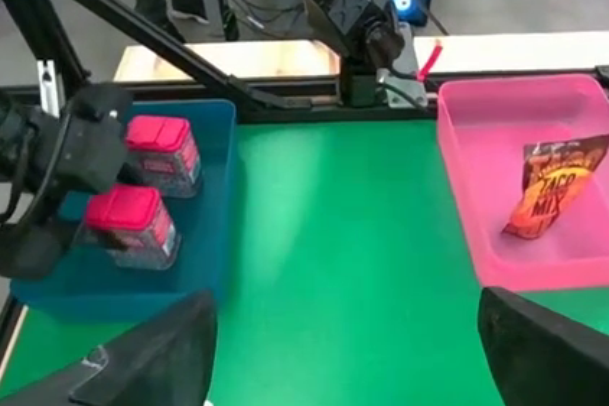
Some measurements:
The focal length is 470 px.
**Question:** Determine whether the brown foil sachet must be displaced right or left in the image frame to align with the gripper.
**Answer:** left

**Question:** Imagine someone sliding the bright pink-lidded spice block @ (159, 139) over to the brown foil sachet. Right or left, in the image?
**Answer:** right

**Question:** moving the gripper 30 inches forward: do the fingertips end up short of the bright pink-lidded spice block @ (159, 139)?
**Answer:** no

